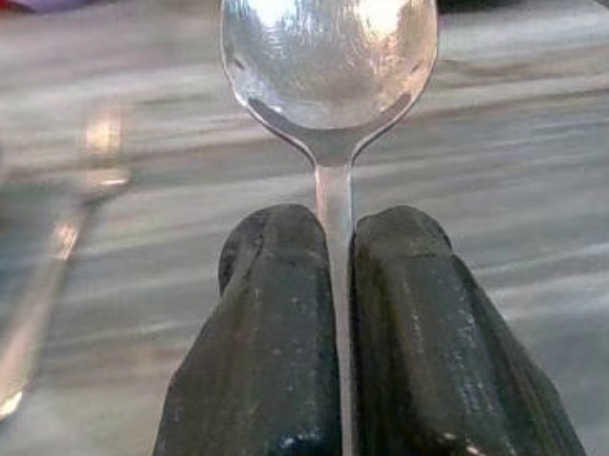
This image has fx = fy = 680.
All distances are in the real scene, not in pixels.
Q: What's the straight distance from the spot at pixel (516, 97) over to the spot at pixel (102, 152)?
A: roughly 22.2 centimeters
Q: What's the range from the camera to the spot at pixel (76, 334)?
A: roughly 23.4 centimeters
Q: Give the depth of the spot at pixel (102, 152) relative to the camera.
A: roughly 35.0 centimeters
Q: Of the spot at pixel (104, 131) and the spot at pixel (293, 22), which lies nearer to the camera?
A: the spot at pixel (293, 22)
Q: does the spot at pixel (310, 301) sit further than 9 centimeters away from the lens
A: no
